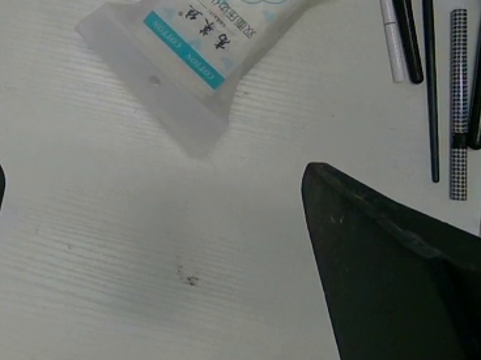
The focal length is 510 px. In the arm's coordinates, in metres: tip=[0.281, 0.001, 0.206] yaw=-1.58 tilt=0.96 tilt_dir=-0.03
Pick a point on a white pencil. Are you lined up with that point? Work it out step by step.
White pencil: pixel (387, 5)
Spot straight below the gripper: (154, 159)
Gap right in the picture ~ 0.156 m
Gap up in the picture ~ 0.103 m
Picture right, in the arm's axes = (cos(yaw), sin(yaw)) = (cos(-1.58), sin(-1.58)) = (-0.009, -1.000)
Picture up, in the arm's axes = (-sin(yaw), cos(yaw)) = (1.000, -0.009)
Move = gap right * picture right + gap up * picture up = 0.156 * (-0.009, -1.000) + 0.103 * (1.000, -0.009) = (0.102, -0.157) m
Target = tip + move = (0.281, 0.001) + (0.102, -0.157) = (0.383, -0.156) m
Distance to move = sqrt(0.102**2 + (-0.157)**2) = 0.187 m
Lined up (within 0.02 m)? 0.187 >= 0.02, so no
